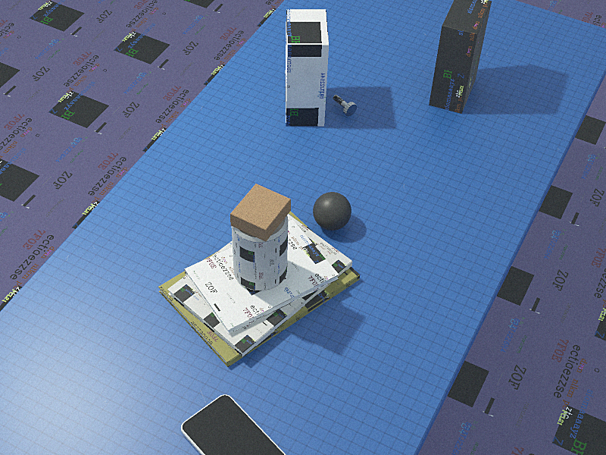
**Question:** Looking at this photo, what's the depth of the box at pixel (x=260, y=212)?
**Answer:** Approx. 123cm.

**Question:** Relative to the camera, is the can at pixel (x=260, y=258) farther off than the bolt at pixel (x=347, y=106)? Answer yes or no.
**Answer:** No.

**Question:** Need the farther of the surface at (x=212, y=74) and the surface at (x=549, y=433) from the camera.
**Answer:** The surface at (x=212, y=74).

**Question:** In this image, which is closer: the surface at (x=591, y=350) or the surface at (x=407, y=227)?
**Answer:** The surface at (x=407, y=227).

**Question:** Let me check the distance from the can at pixel (x=260, y=258) to the box at pixel (x=260, y=212).
**Answer:** Approx. 7cm.

**Question:** Is the surface at (x=440, y=63) nearer to the point the photo was taken from than the surface at (x=224, y=46)? Answer yes or no.
**Answer:** Yes.

**Question:** I'd like to know the distance between the surface at (x=591, y=350) and the bolt at pixel (x=347, y=106).
**Answer:** Approx. 104cm.

**Question:** What's the distance to the surface at (x=254, y=301) from the camera position?
**Answer:** Approx. 130cm.

